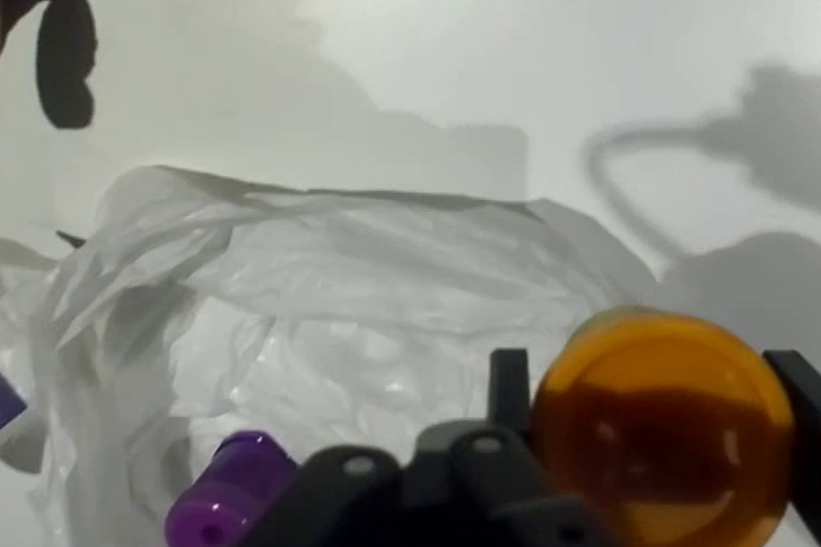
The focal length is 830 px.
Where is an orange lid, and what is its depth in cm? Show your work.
Pixel: (661, 407)
Opposite edges: (570, 342), (774, 528)
Apparent span = √((774 − 570)² + (528 − 342)²) = 276 px
Actual span ≈ 4.9 cm
Depth = focal length × actual span ÷ apparent span = 830 × 4.9 ÷ 276 = 14.7 cm
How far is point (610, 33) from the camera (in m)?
0.319
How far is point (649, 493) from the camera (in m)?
0.151
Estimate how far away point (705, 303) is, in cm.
35.6
